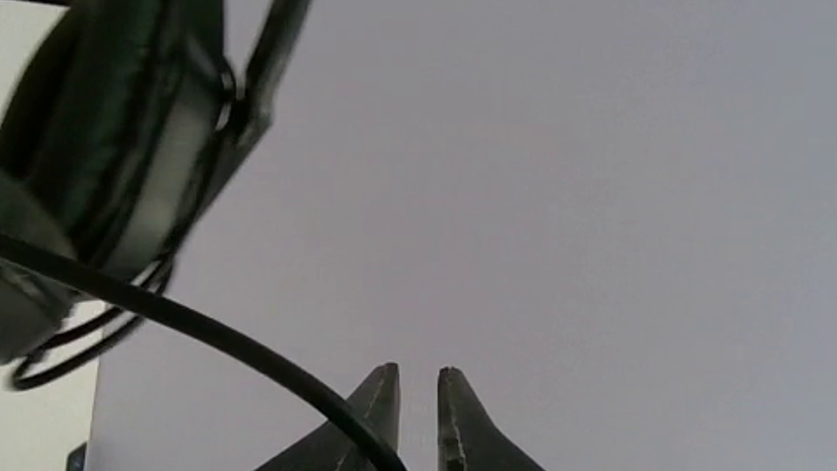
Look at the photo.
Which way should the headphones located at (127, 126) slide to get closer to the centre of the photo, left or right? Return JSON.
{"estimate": "right"}

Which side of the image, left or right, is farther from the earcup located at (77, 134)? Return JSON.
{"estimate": "right"}

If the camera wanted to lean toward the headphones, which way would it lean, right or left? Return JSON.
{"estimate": "left"}

